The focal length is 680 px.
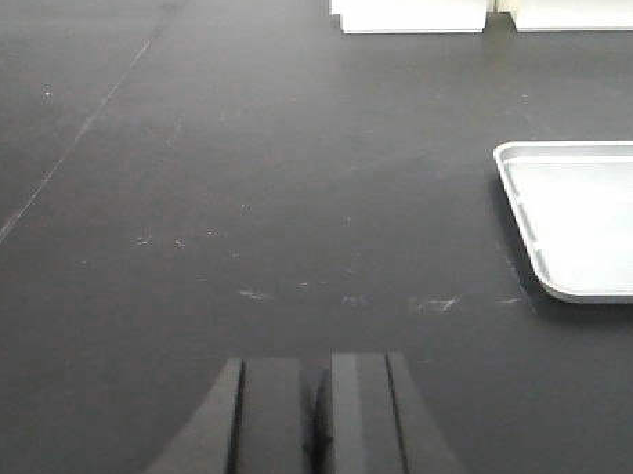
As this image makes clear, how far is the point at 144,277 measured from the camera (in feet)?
1.15

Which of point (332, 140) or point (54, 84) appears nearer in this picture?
point (332, 140)

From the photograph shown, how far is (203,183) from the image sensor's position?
42.5 cm

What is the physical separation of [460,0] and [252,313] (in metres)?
0.39

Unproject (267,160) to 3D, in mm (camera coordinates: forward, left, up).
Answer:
(444, 32, 50)

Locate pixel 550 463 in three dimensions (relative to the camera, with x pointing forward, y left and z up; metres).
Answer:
(0.257, -0.087, -0.084)

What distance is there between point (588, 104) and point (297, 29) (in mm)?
276

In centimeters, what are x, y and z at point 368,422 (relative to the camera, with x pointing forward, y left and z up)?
(9.4, -0.7, -2.5)

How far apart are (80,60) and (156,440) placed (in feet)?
1.40

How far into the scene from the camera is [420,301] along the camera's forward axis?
330 mm

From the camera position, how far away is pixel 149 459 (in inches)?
10.35

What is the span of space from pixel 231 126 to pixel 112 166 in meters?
0.09

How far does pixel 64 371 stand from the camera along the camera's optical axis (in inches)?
11.82

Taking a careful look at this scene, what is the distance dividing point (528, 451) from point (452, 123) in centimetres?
27.0

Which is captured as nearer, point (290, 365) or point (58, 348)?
point (290, 365)

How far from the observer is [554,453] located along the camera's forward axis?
0.26 metres

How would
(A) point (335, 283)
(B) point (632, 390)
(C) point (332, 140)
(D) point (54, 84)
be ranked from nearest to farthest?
(B) point (632, 390), (A) point (335, 283), (C) point (332, 140), (D) point (54, 84)

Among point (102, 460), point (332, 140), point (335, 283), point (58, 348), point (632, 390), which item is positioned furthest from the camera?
point (332, 140)

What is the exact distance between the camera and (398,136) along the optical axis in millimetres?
467

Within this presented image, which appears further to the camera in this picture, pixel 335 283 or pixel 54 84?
pixel 54 84

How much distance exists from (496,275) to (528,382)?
0.07 metres

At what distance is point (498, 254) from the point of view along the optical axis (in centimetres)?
35.7

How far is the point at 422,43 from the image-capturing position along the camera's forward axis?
1.974 feet
